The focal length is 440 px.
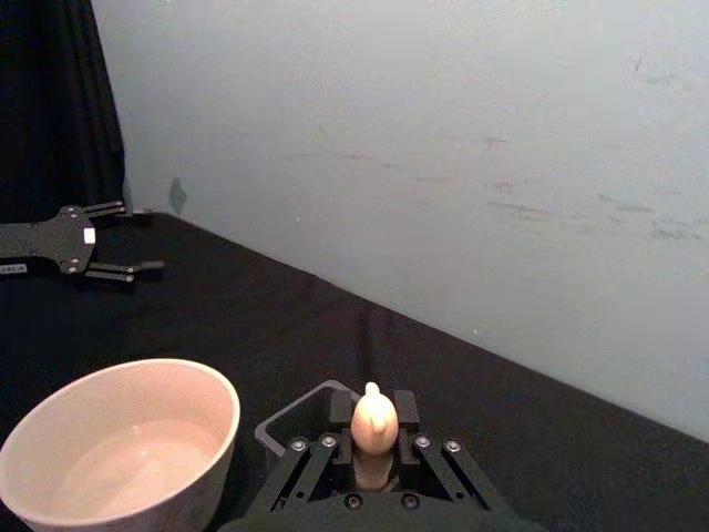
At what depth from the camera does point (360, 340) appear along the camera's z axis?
0.478 meters

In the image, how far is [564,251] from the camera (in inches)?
15.61

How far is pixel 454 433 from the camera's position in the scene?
361mm

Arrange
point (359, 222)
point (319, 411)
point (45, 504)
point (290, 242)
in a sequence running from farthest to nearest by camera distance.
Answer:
point (290, 242) > point (359, 222) > point (45, 504) > point (319, 411)

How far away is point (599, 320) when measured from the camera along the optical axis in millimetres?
394

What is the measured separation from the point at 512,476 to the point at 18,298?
1.927 ft

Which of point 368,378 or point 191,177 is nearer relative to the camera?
point 368,378

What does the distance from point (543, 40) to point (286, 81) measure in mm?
321

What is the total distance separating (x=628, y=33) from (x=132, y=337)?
0.532 metres

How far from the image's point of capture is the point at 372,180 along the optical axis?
516 mm

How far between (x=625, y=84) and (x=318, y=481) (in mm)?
363

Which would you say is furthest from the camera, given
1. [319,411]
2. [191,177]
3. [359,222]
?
[191,177]

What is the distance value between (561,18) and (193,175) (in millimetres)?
621

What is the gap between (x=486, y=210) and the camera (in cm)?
43.4

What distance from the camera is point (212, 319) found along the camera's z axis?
0.510m

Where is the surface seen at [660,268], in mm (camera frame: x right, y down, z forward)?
(251, 2, 351)

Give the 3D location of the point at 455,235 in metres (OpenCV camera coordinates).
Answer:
(0.111, -0.033, 0.467)

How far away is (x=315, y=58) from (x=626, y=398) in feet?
1.608

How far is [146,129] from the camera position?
0.831m

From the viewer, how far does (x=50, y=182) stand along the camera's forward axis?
0.898 metres

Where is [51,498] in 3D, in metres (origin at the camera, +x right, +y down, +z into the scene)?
(-0.180, 0.139, 0.259)

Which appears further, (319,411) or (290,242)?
(290,242)

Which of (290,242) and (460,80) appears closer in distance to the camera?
(460,80)
